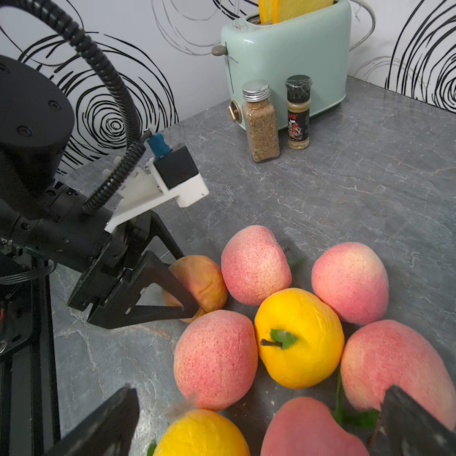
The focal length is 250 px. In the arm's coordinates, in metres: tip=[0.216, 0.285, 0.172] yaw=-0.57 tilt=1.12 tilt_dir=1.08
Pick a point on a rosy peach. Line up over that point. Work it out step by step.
Rosy peach: pixel (309, 430)
Going straight down, the gripper lands at: (285, 403)
Offset right in the picture ≈ 0.016 m
Offset up in the picture ≈ -0.016 m
Picture right, in the arm's axes = (cos(yaw), sin(yaw)) = (cos(-0.57), sin(-0.57)) = (0.842, -0.540)
Picture up, in the arm's axes = (-sin(yaw), cos(yaw)) = (0.540, 0.842)
Move = offset right × picture right + offset up × picture up = 0.016 × (0.842, -0.540) + (-0.016) × (0.540, 0.842) = (0.005, -0.022) m
Target = tip + move = (0.216, 0.285) + (0.005, -0.022) = (0.221, 0.263) m
Length of the move = √(0.005² + (-0.022)²) = 0.023 m
Lined up already (within 0.02 m)? 0.023 ≥ 0.02, so no
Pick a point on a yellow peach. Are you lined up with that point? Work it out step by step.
Yellow peach: pixel (203, 434)
Going straight down, the gripper lands at: (285, 403)
Offset right in the picture ≈ -0.053 m
Offset up in the picture ≈ -0.017 m
Picture right, in the arm's axes = (cos(yaw), sin(yaw)) = (cos(-0.57), sin(-0.57)) = (0.842, -0.540)
Picture up, in the arm's axes = (-sin(yaw), cos(yaw)) = (0.540, 0.842)
Move = offset right × picture right + offset up × picture up = -0.053 × (0.842, -0.540) + (-0.017) × (0.540, 0.842) = (-0.054, 0.014) m
Target = tip + move = (0.216, 0.285) + (-0.054, 0.014) = (0.162, 0.299) m
Length of the move = √((-0.054)² + 0.014²) = 0.056 m
Lined up (within 0.02 m)? 0.056 ≥ 0.02, so no
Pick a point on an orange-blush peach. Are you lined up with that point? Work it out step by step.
Orange-blush peach: pixel (203, 278)
Going straight down, the gripper lands at: (285, 403)
Offset right in the picture ≈ -0.078 m
Offset up in the picture ≈ 0.101 m
Picture right, in the arm's axes = (cos(yaw), sin(yaw)) = (cos(-0.57), sin(-0.57)) = (0.842, -0.540)
Picture up, in the arm's axes = (-sin(yaw), cos(yaw)) = (0.540, 0.842)
Move = offset right × picture right + offset up × picture up = -0.078 × (0.842, -0.540) + 0.101 × (0.540, 0.842) = (-0.011, 0.127) m
Target = tip + move = (0.216, 0.285) + (-0.011, 0.127) = (0.205, 0.412) m
Length of the move = √((-0.011)² + 0.127²) = 0.127 m
Lined up (within 0.02 m)? 0.127 ≥ 0.02, so no
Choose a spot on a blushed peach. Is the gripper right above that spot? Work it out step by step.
Blushed peach: pixel (395, 363)
Going straight down, the gripper lands at: (285, 403)
Offset right in the picture ≈ 0.080 m
Offset up in the picture ≈ 0.020 m
Picture right, in the arm's axes = (cos(yaw), sin(yaw)) = (cos(-0.57), sin(-0.57)) = (0.842, -0.540)
Picture up, in the arm's axes = (-sin(yaw), cos(yaw)) = (0.540, 0.842)
Move = offset right × picture right + offset up × picture up = 0.080 × (0.842, -0.540) + 0.020 × (0.540, 0.842) = (0.078, -0.026) m
Target = tip + move = (0.216, 0.285) + (0.078, -0.026) = (0.294, 0.259) m
Length of the move = √(0.078² + (-0.026)²) = 0.082 m
Lined up (within 0.02 m)? 0.082 ≥ 0.02, so no
